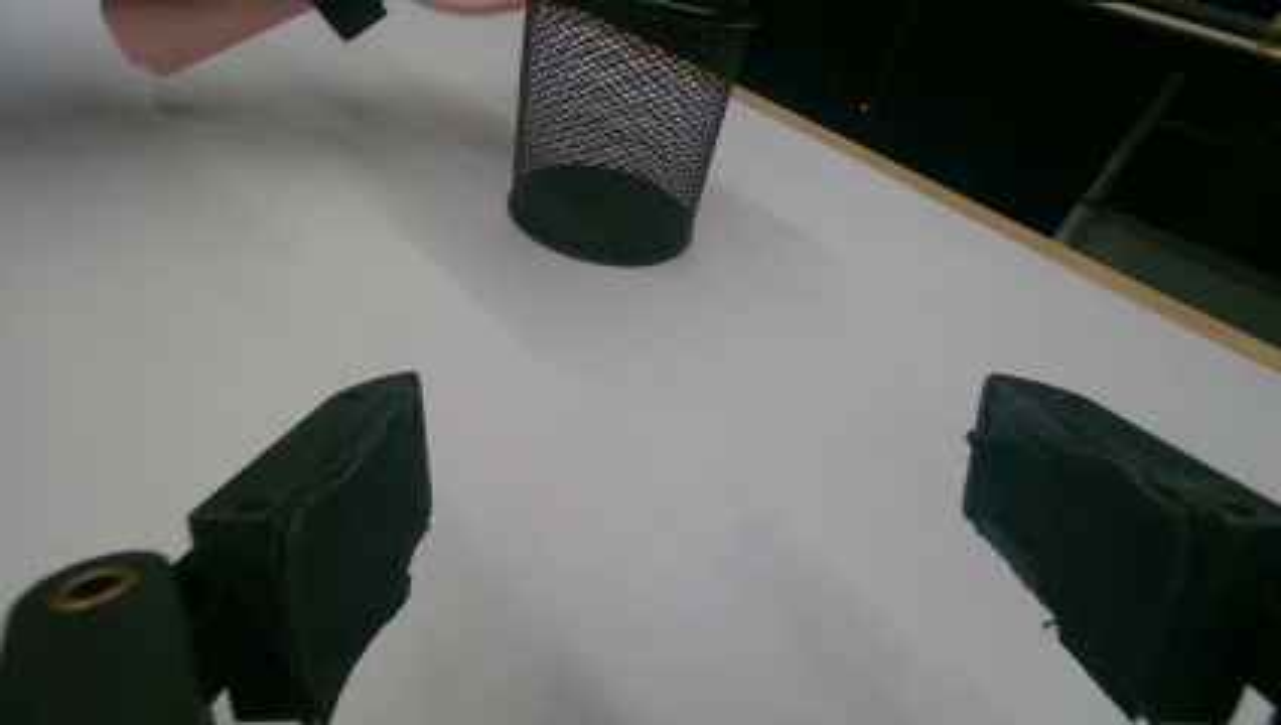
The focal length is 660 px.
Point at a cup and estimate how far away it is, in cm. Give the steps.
Position in the image: (629, 137)
Opposite edges: (518, 119), (717, 136)
Span in pixels = √((717 - 518)² + (136 - 119)²) = 200 px
True span ≈ 7.6 cm
Distance from the camera = focal length · true span / span in pixels = 660 · 7.6 / 200 = 25.1 cm
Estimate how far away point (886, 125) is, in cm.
189.7
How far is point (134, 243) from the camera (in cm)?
21.9
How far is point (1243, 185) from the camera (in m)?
1.331
